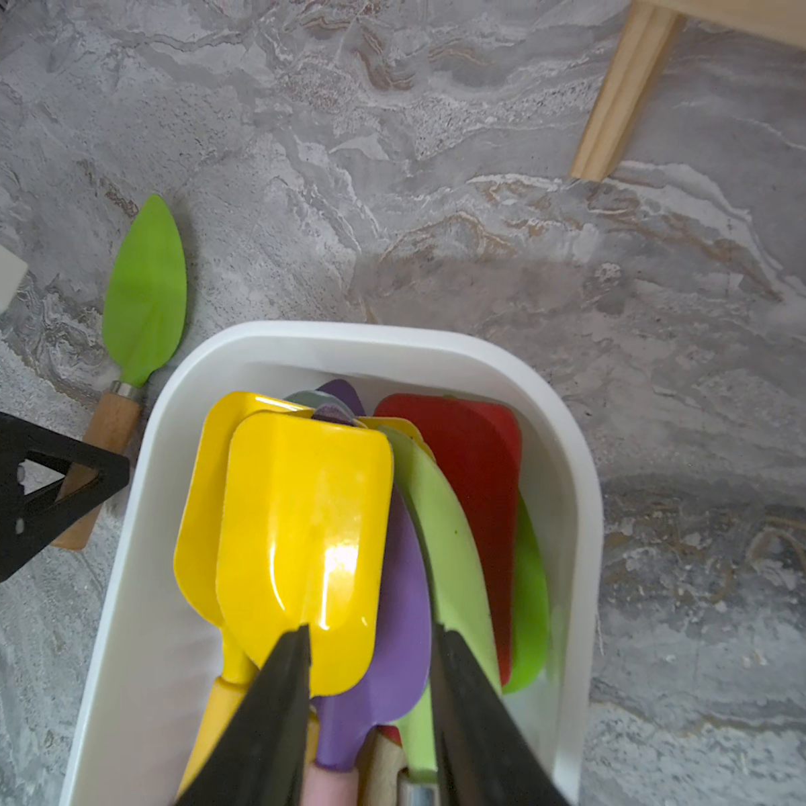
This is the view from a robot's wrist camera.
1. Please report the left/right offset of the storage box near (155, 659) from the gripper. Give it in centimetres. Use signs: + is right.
-8.7
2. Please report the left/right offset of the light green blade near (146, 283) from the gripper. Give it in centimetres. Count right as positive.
-14.4
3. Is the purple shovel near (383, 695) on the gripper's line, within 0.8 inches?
Nope
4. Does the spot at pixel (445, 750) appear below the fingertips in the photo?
Yep
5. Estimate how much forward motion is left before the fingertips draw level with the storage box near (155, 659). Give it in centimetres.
5.3
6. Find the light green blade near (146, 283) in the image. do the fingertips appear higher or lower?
Lower
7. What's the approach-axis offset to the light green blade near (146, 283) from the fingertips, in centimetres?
21.8
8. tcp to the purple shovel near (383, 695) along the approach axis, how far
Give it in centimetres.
2.0
